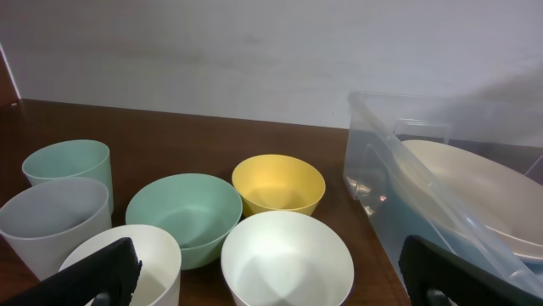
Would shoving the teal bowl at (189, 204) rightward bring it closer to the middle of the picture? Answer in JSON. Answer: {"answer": "yes"}
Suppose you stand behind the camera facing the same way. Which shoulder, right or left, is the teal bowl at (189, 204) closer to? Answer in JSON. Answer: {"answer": "left"}
